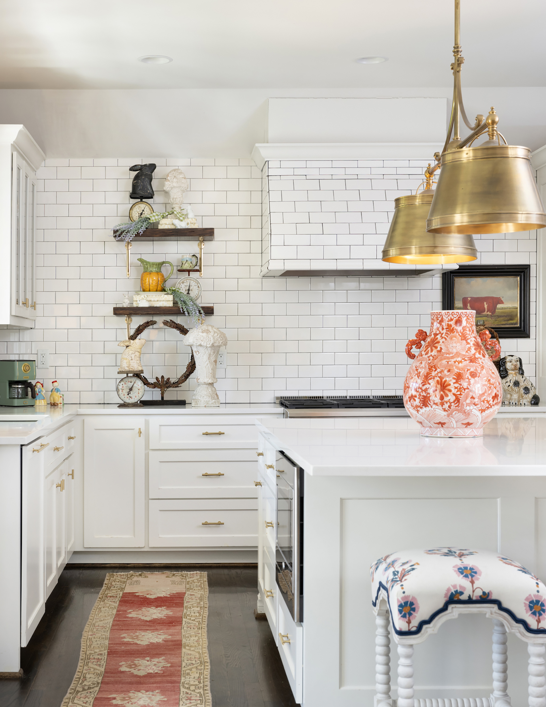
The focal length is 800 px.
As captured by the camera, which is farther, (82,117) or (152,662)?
(82,117)

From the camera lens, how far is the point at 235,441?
4.81 meters

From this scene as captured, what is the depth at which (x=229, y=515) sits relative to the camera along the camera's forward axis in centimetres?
478

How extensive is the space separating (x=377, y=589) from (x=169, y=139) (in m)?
3.72

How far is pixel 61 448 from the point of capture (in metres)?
4.14

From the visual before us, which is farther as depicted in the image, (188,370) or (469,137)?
(188,370)

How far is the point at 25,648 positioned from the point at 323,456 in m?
1.80

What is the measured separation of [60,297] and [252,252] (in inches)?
51.5

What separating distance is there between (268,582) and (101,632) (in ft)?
2.73

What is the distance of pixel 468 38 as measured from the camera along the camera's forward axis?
13.5 feet

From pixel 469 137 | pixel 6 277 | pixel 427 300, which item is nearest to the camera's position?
pixel 469 137

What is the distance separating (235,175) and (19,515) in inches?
117

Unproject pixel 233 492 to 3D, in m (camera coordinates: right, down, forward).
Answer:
(-0.23, 0.84, 4.78)

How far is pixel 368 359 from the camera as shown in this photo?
17.7 ft

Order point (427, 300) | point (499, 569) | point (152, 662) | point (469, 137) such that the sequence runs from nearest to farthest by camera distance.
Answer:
point (499, 569) < point (469, 137) < point (152, 662) < point (427, 300)

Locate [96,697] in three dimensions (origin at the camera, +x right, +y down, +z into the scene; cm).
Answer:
(-64, 125, 284)

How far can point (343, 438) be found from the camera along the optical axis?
9.46 feet

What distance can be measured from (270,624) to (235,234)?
281 cm

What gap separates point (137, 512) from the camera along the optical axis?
4752 millimetres

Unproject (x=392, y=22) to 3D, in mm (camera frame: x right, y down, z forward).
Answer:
(575, -1583, 3935)

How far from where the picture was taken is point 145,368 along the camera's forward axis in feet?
17.5

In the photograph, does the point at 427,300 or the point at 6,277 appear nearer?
the point at 6,277

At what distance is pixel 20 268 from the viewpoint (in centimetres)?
470
